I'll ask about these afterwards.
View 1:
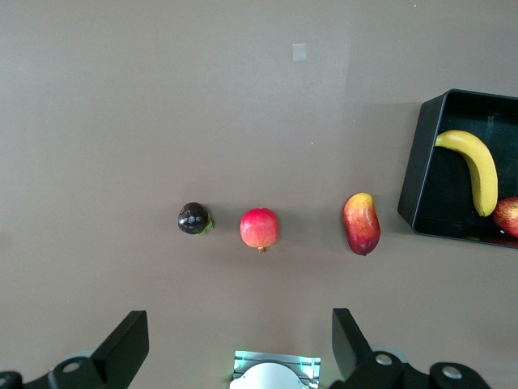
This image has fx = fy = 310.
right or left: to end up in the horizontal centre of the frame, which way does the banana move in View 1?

left

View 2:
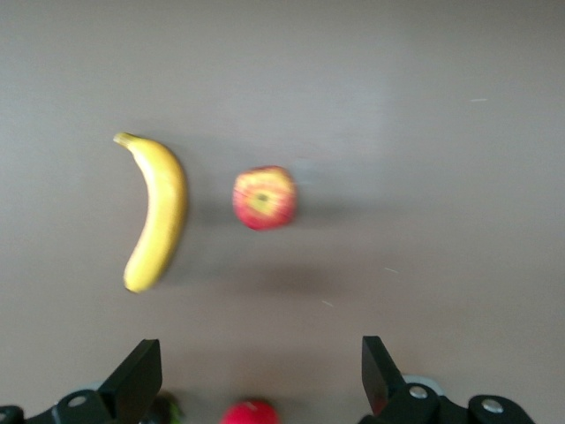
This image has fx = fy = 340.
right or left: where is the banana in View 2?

left

